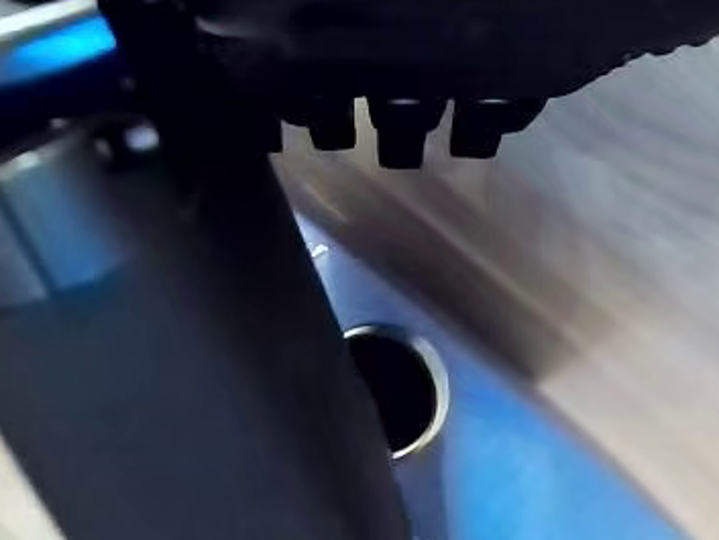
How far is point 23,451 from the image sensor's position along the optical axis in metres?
0.06

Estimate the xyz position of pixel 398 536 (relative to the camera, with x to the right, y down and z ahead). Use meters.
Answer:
(0.005, 0.034, 0.082)

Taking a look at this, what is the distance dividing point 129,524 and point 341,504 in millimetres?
22

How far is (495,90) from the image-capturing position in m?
0.07

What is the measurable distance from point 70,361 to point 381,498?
41 mm

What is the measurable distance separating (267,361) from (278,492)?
14mm

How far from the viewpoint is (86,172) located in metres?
0.05

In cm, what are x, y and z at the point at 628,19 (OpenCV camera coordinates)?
(2.7, -2.5, 5.9)

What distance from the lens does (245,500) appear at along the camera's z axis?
0.06 meters

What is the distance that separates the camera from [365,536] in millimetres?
75

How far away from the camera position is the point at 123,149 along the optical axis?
50 mm

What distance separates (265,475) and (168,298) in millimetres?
22

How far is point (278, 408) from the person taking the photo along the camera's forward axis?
6.2 cm

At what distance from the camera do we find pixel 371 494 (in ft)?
0.25

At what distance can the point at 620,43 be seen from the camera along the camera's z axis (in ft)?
0.21

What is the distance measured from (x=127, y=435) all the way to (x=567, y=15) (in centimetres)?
5.7

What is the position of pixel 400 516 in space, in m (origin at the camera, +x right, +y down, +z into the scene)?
(0.005, 0.032, 0.083)
